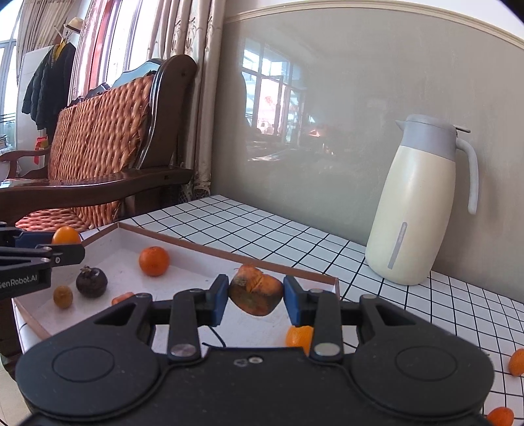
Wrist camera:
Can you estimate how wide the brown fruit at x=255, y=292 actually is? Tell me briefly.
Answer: Probably around 28 mm.
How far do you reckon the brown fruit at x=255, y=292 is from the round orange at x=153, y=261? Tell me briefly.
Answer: Estimated: 222 mm.
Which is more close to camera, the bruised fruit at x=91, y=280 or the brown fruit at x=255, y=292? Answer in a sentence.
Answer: It's the brown fruit.
